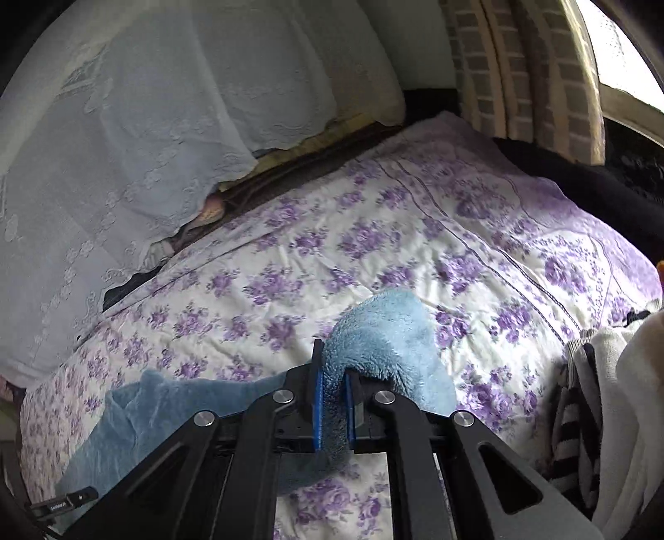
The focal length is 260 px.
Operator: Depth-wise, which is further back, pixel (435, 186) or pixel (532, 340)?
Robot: It would be pixel (435, 186).
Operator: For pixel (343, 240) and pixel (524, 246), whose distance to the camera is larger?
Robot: Pixel (343, 240), by depth.
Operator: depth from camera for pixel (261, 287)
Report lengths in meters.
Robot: The camera is 0.37 m from pixel (261, 287).
